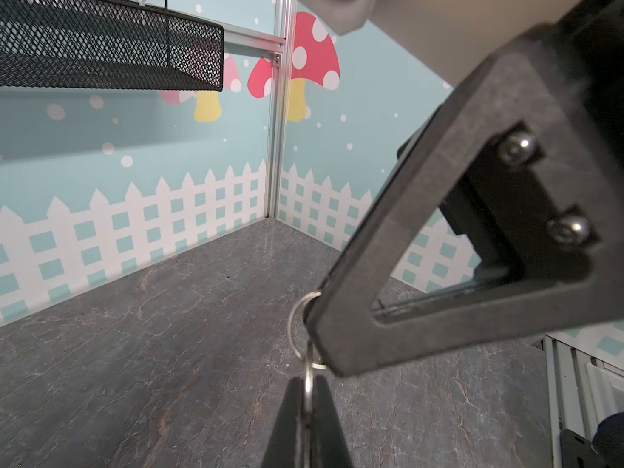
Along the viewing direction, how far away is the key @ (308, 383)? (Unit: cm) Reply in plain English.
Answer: Its depth is about 8.1 centimetres.
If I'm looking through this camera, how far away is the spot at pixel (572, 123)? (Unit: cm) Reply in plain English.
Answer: Somewhere near 6.3 centimetres.
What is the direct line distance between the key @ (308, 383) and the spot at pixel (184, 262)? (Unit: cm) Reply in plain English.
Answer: The distance is about 60.3 centimetres.
